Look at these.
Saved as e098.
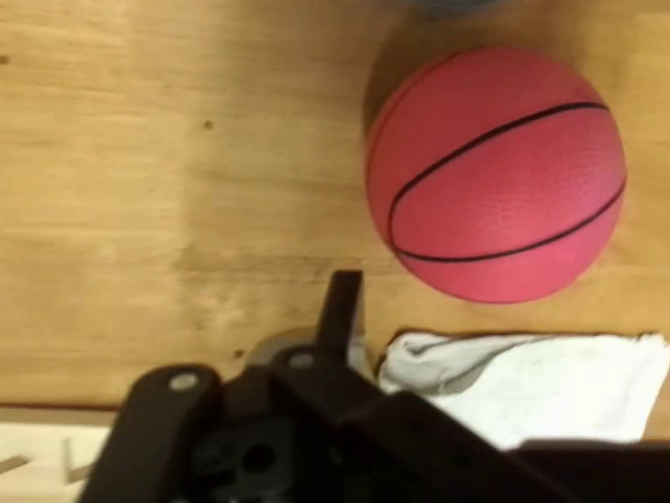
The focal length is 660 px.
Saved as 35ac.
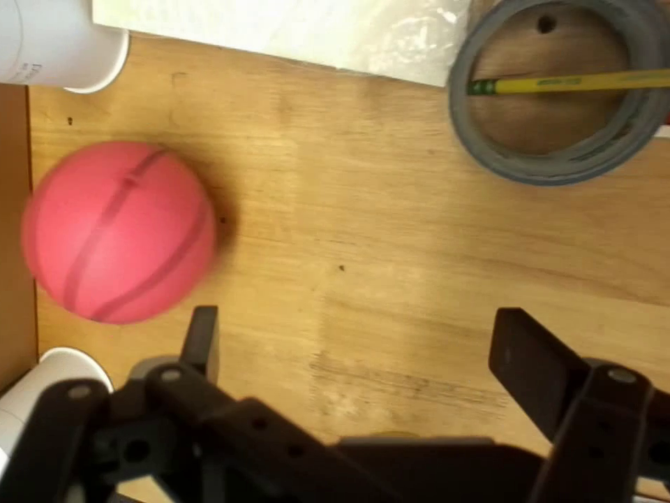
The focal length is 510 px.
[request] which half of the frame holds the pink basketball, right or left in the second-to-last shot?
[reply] right
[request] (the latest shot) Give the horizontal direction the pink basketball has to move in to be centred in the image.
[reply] right
